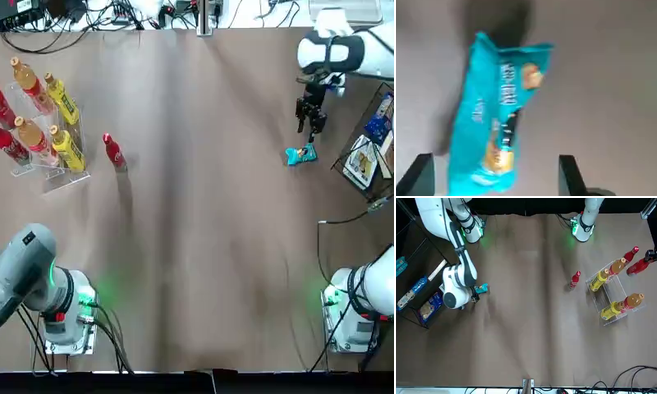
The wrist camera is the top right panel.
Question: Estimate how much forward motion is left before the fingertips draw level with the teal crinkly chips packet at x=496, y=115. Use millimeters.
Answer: about 37 mm

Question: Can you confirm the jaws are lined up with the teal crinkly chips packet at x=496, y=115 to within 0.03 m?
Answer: yep

